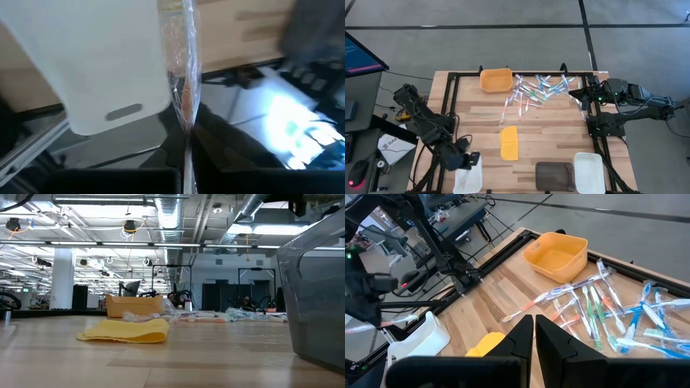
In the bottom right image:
the toothbrushes at (601, 311) lateral displacement:
Right by 197 millimetres
the toothbrushes at (601, 311) depth value:
427 millimetres
